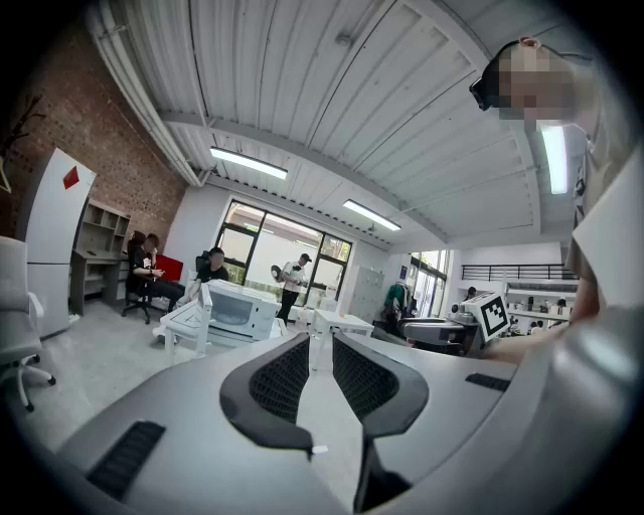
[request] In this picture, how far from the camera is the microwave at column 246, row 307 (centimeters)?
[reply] 91.9
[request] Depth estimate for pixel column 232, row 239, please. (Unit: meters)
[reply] 3.581
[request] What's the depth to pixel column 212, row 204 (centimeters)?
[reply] 314.9
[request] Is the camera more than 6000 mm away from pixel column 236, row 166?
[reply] no
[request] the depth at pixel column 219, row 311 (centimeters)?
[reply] 87.1
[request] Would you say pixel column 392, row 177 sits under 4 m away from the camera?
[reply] yes
